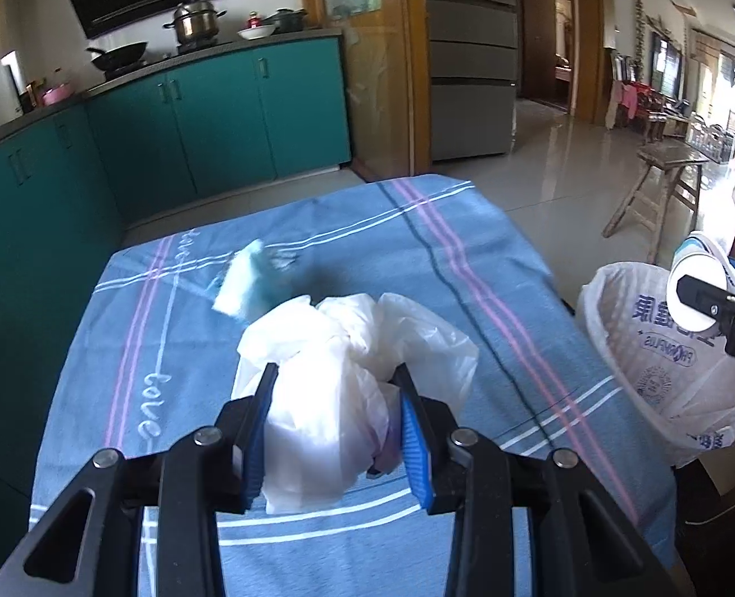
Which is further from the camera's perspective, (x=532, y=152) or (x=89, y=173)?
(x=532, y=152)

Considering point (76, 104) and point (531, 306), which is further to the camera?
point (76, 104)

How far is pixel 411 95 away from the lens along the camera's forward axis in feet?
3.570

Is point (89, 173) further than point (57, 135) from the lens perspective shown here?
Yes

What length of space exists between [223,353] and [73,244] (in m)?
1.120

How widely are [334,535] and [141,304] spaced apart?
1.060 feet

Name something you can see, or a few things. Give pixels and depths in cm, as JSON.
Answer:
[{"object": "blue desk", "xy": [292, 572], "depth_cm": 15.5}, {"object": "crumpled white plastic bag", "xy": [348, 364], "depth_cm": 10.0}]

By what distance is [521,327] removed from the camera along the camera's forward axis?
0.290 m

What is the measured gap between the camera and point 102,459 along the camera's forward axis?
0.056 m

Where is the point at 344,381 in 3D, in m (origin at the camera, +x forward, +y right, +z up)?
(0.095, -0.006, -0.023)

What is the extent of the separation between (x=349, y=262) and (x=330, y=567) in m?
0.291

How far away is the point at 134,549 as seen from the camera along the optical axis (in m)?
0.046

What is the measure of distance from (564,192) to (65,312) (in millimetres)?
2291

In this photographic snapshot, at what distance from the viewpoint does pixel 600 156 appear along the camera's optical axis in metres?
2.165

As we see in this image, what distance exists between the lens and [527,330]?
0.943 ft

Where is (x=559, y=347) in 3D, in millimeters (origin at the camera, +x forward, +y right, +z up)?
(270, 170, -44)

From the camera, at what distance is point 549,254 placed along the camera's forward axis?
120.4 cm

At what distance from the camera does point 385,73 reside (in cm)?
117.4
